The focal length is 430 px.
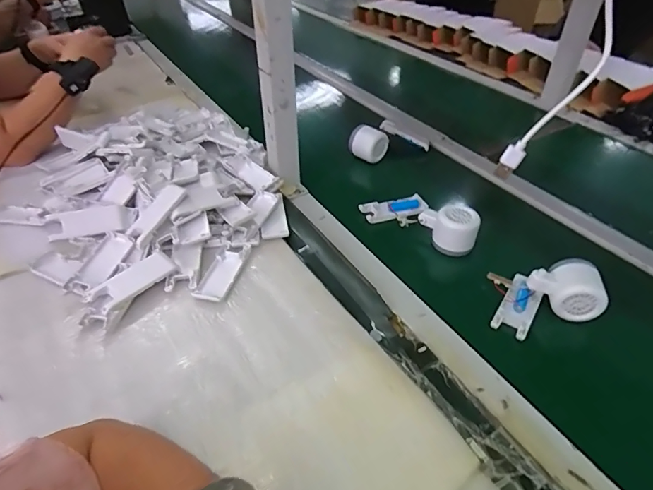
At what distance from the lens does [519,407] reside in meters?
0.425

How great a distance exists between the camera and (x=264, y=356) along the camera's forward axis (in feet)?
1.506

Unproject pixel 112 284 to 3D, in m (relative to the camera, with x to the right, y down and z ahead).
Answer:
(-0.257, 0.048, 0.515)

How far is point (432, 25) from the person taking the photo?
1.360m

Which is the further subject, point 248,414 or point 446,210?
point 446,210

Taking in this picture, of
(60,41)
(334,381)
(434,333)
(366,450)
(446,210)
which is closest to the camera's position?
(366,450)

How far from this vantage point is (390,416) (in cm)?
39.1

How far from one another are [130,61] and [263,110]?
0.812 metres

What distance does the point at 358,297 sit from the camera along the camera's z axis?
53.0cm

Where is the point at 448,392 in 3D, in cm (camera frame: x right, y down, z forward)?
(12.5, 15.1, 43.9)

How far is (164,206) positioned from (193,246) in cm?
6.7

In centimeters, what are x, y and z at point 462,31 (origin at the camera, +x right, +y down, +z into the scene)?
(40.7, -63.8, 127.9)

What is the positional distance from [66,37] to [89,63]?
0.576ft

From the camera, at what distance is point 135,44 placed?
4.279 feet

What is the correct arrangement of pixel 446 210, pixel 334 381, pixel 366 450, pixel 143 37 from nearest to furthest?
pixel 366 450, pixel 334 381, pixel 446 210, pixel 143 37

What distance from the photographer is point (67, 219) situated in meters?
0.598

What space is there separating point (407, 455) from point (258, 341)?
0.197m

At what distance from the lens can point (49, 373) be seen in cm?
44.2

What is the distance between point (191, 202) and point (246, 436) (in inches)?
13.01

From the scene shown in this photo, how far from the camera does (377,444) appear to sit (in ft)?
1.230

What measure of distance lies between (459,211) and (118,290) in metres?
0.447

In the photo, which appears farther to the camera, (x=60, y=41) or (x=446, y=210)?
(x=60, y=41)

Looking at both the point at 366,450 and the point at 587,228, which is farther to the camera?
the point at 587,228
